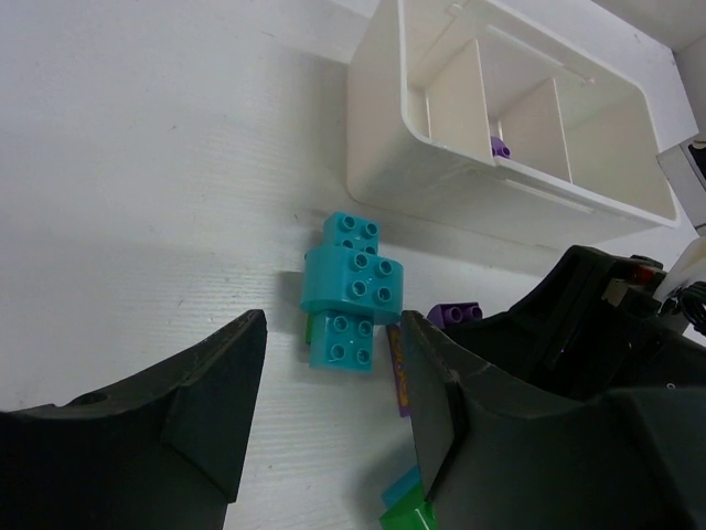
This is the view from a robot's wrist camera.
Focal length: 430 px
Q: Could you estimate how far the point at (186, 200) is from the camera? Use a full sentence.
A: The camera is separated from the point at (186, 200) by 25.5 centimetres.
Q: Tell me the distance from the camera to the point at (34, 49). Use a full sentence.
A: From the lens, the point at (34, 49) is about 23.9 centimetres away.
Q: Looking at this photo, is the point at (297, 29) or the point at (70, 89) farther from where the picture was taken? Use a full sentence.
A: Between the point at (297, 29) and the point at (70, 89), the more distant from the lens is the point at (297, 29).
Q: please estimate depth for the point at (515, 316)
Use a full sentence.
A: The camera sees the point at (515, 316) at a depth of 19.1 centimetres.
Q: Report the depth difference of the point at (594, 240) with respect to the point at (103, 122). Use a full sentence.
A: From the viewpoint, the point at (594, 240) is farther than the point at (103, 122) by approximately 13.0 centimetres.
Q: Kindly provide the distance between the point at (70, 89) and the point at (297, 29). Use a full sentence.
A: From the point at (70, 89) to the point at (297, 29) it is 17.3 centimetres.
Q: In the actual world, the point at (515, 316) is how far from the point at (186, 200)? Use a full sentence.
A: The direct distance between the point at (515, 316) and the point at (186, 200) works out to 19.3 centimetres.
